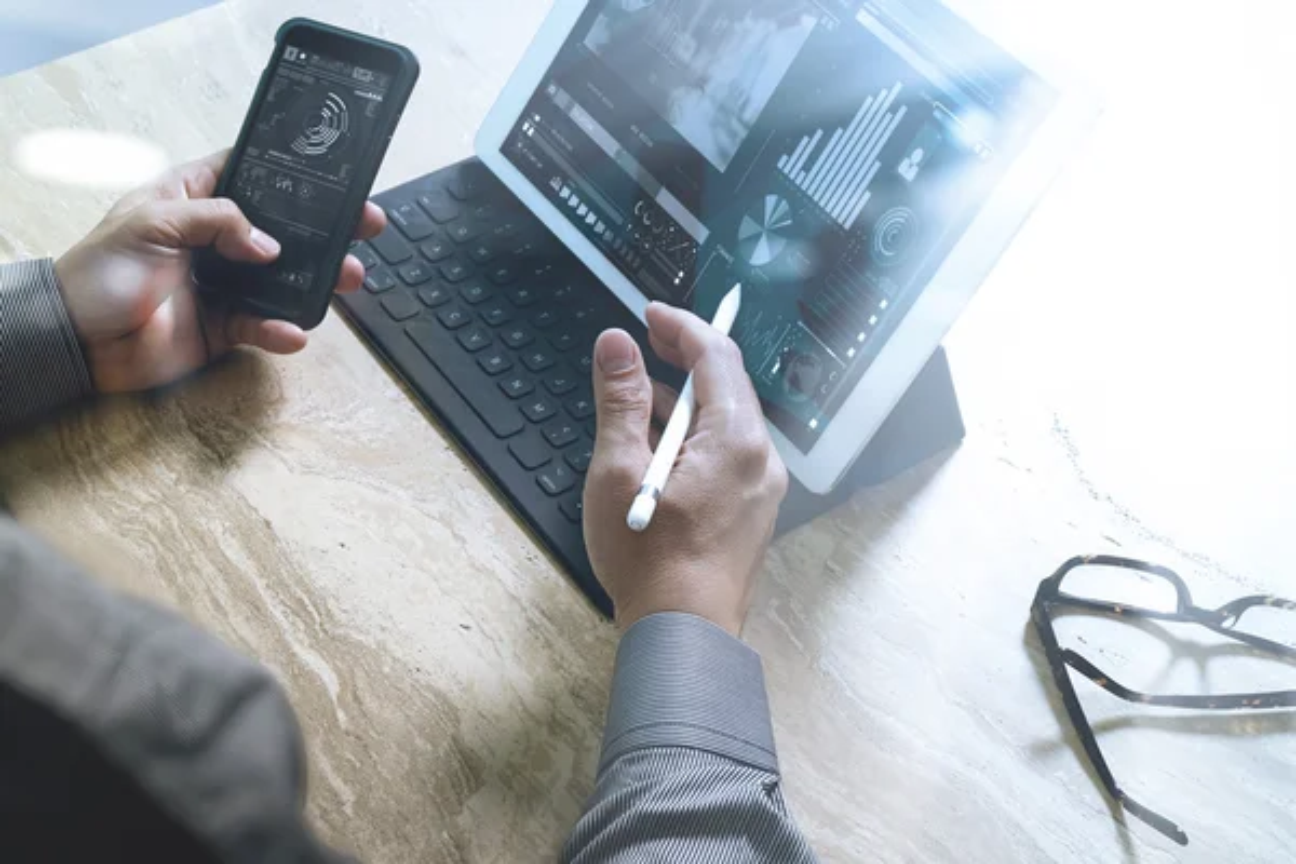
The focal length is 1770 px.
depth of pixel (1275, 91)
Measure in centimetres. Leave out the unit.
115.5
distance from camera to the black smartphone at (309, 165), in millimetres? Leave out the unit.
934
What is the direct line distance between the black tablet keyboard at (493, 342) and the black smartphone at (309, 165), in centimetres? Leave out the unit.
13.4
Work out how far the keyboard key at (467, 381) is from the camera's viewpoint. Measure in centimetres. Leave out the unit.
94.1
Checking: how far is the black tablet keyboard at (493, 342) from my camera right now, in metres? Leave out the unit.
0.958
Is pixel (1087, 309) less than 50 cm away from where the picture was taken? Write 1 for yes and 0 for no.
0
